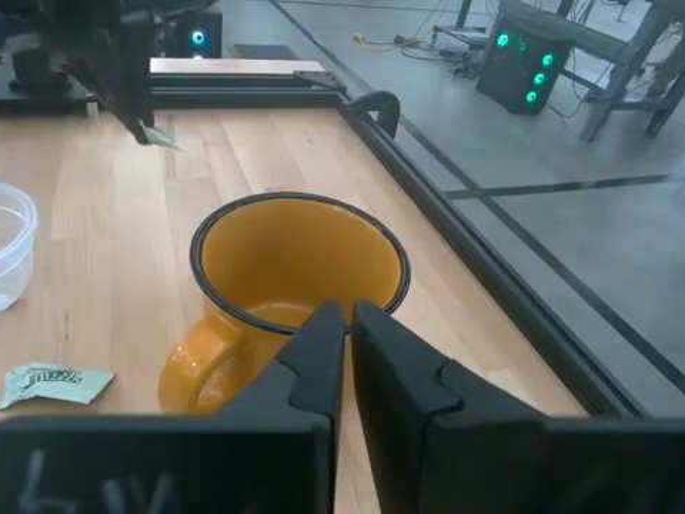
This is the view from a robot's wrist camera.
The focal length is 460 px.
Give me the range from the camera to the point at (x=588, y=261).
80.4 inches
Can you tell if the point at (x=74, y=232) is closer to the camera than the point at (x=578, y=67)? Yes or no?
Yes
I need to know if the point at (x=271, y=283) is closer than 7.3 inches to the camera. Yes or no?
No
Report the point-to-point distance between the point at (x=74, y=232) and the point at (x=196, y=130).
8.5 inches
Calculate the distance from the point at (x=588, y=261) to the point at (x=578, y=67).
83.5 inches
